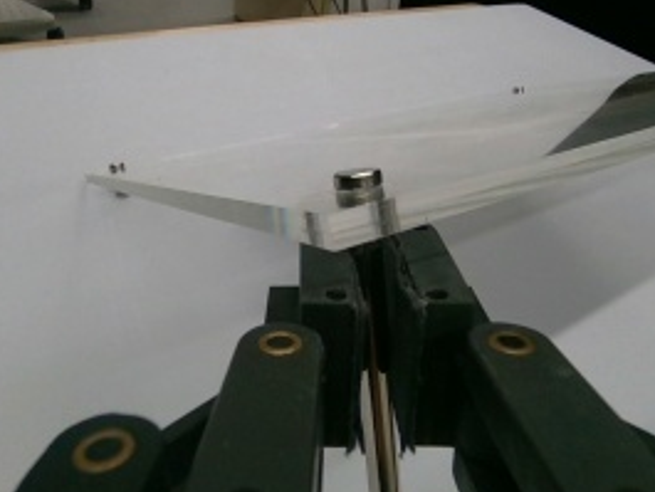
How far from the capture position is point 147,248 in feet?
0.814

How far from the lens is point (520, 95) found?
1.418ft

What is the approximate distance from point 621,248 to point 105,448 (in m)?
0.307

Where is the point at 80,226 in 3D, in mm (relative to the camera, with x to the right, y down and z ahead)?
(-118, -9, 251)

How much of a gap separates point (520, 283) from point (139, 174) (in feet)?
0.674

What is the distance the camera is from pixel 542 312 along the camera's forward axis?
254 mm

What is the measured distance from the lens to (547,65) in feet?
1.618

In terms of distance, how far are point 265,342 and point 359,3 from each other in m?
1.880

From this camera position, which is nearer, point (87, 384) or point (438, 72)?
point (87, 384)

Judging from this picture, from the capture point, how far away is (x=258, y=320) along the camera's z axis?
0.744 feet

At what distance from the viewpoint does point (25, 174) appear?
0.273 meters

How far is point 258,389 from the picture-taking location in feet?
0.208

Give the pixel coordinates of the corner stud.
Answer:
(357,186)

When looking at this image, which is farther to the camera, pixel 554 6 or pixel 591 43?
pixel 554 6

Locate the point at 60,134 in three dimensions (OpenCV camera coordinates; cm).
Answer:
(-15.5, -6.5, 30.3)

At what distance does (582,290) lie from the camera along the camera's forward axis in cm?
26.9

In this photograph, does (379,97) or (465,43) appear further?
(465,43)

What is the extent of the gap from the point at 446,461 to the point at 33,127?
282 mm
